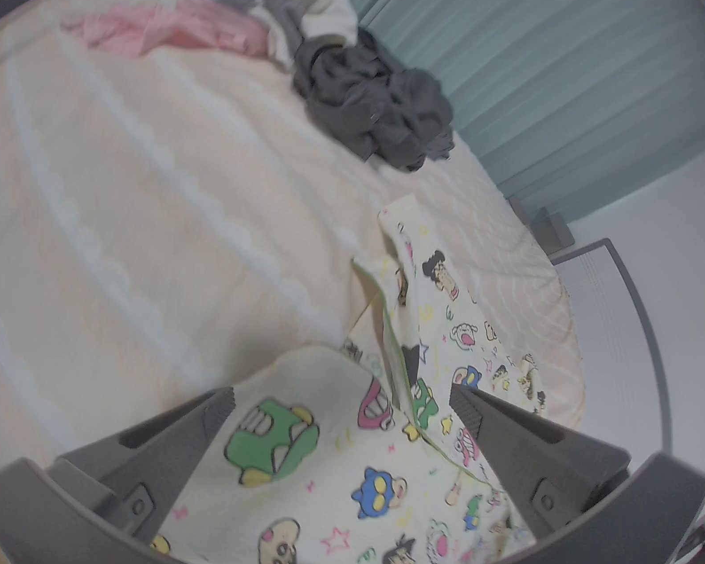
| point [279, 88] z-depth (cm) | 23 |
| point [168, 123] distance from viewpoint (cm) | 13 |
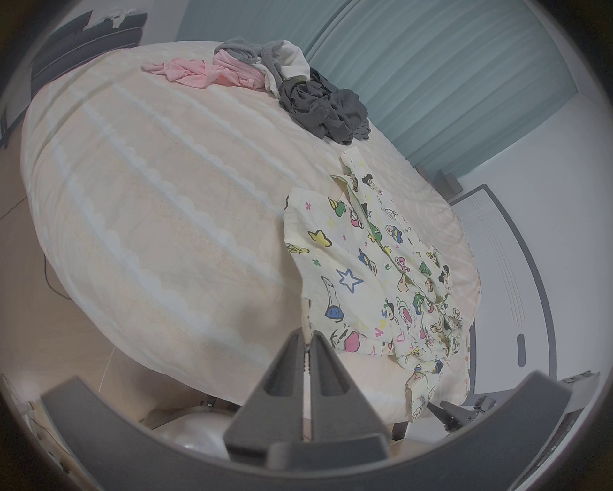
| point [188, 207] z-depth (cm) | 15 |
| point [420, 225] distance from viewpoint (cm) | 52 |
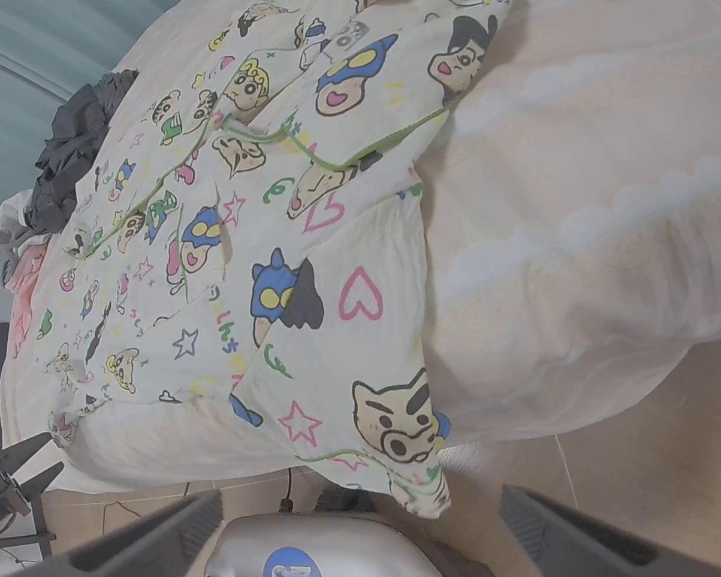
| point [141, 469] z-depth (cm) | 25 |
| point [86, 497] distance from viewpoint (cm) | 91 |
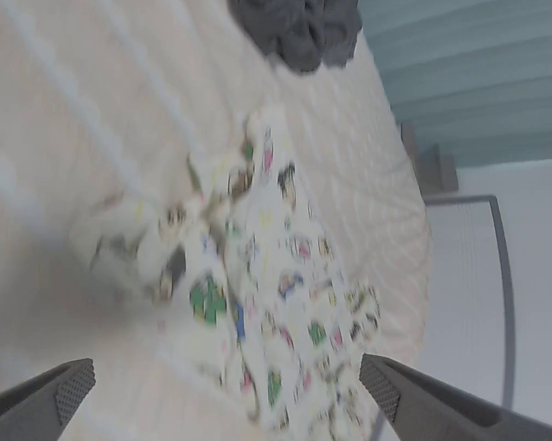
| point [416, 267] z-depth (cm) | 85 |
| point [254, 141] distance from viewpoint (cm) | 29 |
